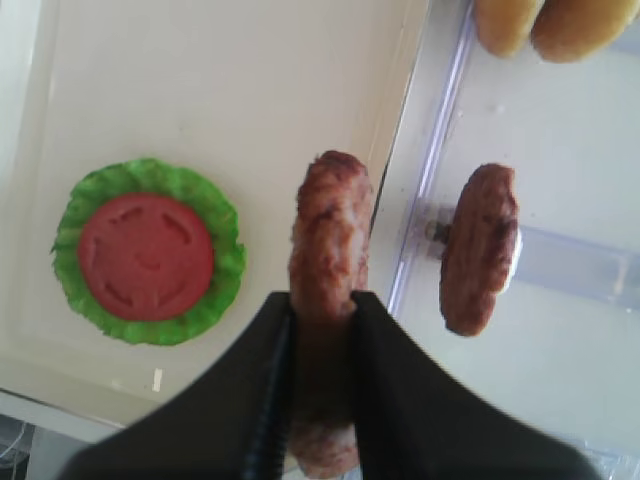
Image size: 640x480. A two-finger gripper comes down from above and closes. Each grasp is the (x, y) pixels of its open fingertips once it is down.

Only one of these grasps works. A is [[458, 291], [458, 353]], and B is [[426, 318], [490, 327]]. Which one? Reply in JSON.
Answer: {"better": "B", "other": "finger_hits_object"}

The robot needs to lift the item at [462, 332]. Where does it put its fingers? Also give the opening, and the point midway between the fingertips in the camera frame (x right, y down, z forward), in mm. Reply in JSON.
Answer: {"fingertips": [[441, 241], [526, 262]], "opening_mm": 41, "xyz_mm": [78, 13, 237]}

